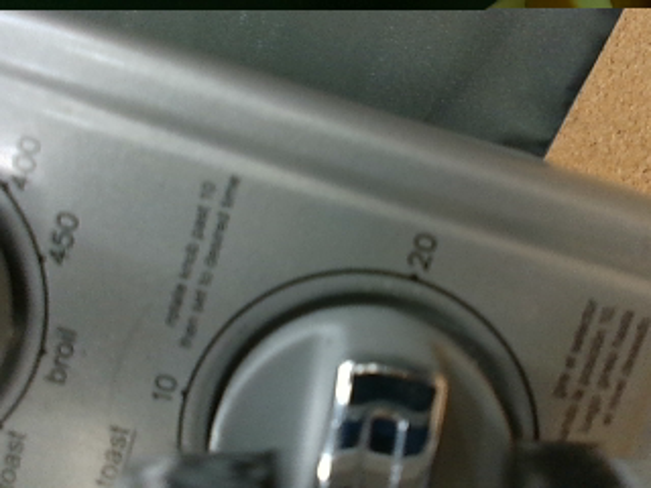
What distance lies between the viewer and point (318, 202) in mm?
71

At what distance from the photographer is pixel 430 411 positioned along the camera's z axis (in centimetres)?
6.4

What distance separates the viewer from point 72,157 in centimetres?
7.1

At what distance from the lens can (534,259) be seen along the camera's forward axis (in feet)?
0.235

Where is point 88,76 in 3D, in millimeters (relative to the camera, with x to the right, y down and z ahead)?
(-28, -19, 71)

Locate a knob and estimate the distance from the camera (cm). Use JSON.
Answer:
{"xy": [385, 407], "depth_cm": 6.4}

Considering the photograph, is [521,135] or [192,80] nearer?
[192,80]

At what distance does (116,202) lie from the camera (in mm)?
72

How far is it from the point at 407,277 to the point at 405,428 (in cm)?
1.7

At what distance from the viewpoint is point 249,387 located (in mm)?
72

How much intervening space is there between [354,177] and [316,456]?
31mm

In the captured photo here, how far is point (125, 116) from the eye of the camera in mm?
71

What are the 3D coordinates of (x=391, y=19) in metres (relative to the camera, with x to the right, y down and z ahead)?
(0.029, -0.117, 0.328)

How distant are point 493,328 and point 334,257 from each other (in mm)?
20

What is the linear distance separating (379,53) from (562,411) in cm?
28.3

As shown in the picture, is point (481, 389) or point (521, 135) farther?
point (521, 135)

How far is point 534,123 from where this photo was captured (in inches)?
13.00
